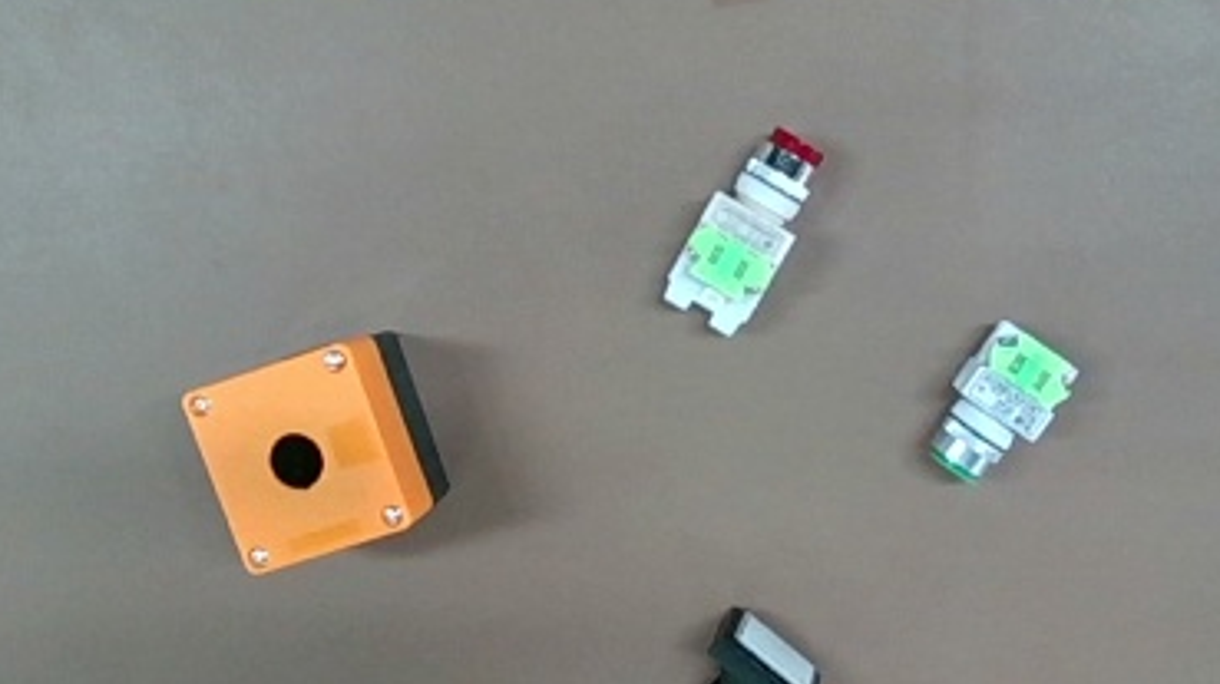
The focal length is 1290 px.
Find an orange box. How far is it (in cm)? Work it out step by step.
Position in the image: (319, 444)
Edge pixels: (288, 361), (349, 546)
Size in the image = sqrt((349 - 288)^2 + (546 - 361)^2) = 195 px
Real size ≈ 7.5 cm
Depth = focal length * real size / size in the image = 1290 * 7.5 / 195 = 49.6 cm
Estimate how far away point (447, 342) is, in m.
0.549
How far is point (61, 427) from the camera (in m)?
0.563
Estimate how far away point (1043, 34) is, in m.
0.517
